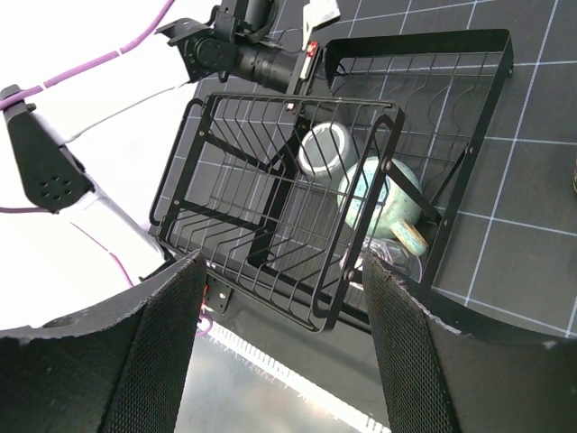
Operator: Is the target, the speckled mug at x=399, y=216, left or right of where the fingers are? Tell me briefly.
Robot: Confirmed: right.
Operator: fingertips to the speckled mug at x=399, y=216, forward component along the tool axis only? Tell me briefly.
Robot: 19.2 cm.
